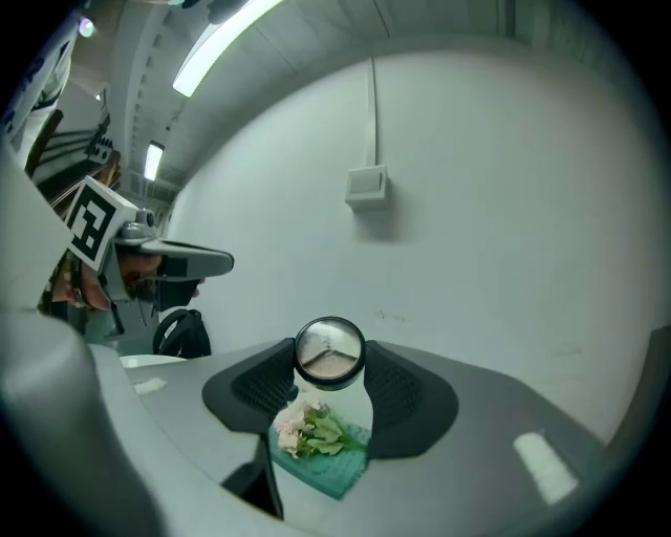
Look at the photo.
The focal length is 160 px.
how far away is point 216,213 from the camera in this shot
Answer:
approx. 76.4 cm
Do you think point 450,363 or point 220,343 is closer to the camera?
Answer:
point 450,363
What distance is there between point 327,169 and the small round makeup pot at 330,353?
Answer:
approx. 46.0 cm
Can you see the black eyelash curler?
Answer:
no
